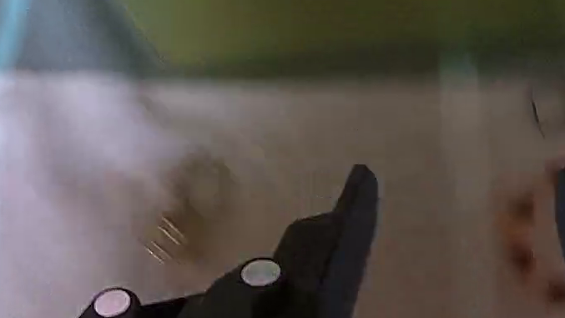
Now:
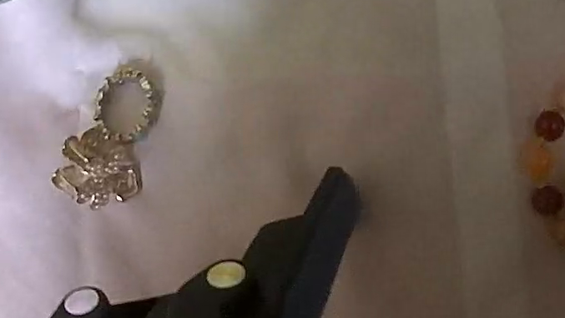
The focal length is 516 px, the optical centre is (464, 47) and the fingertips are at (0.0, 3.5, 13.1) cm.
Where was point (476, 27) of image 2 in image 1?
[469, 141]
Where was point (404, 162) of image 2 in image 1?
[415, 235]
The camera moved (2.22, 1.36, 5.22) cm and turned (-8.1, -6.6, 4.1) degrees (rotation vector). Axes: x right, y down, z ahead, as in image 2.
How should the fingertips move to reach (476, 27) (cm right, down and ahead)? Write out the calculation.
Same point in image 1: (469, 141)
Lens distortion: small
Corrected for the turn = (469, 141) rotated by (8.1, 6.6, -4.1) degrees = (532, 65)
Shift in x = 532 - 476 = 56 px
Pixels from centre = 532 - 464 = 68 px
Depth = (focal length · move right - pixels from centre · move ahead) / shift = (516 · 2.22 - 68 · 5.22) / 56 = (1145.52 - 354.96) / 56 = 790.56 / 56 = 14.1 cm
Right of the camera = (x - centre x) · depth / focal length = (476 - 464) · 14.1 / 516 = 0.3 cm
Down from the camera = (y - centre y) · depth / focal length = (27 - 47) · 14.1 / 516 = -0.5 cm
From the fingertips = (right, down, depth) - fingertips = (0.3, -0.5, 14.1) - (0.0, 3.5, 13.1) = (0.3, -4.0, 1.0) cm
Between the fingers? no
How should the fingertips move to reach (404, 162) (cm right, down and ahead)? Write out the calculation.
Same point in image 1: (415, 235)
Lens distortion: small
Corrected for the turn = (415, 235) rotated by (8.1, 6.6, -4.1) degrees = (486, 156)
Shift in x = 486 - 404 = 82 px
Pixels from centre = 486 - 464 = 22 px
Depth = (focal length · move right - pixels from centre · move ahead) / shift = (516 · 2.22 - 22 · 5.22) / 82 = (1145.52 - 114.84) / 82 = 1030.68 / 82 = 12.6 cm
Right of the camera = (x - centre x) · depth / focal length = (404 - 464) · 12.6 / 516 = -1.5 cm
Down from the camera = (y - centre y) · depth / focal length = (162 - 47) · 12.6 / 516 = 2.8 cm
From the fingertips = (right, down, depth) - fingertips = (-1.5, 2.8, 12.6) - (0.0, 3.5, 13.1) = (-1.5, -0.7, -0.5) cm
Between the fingers? yes
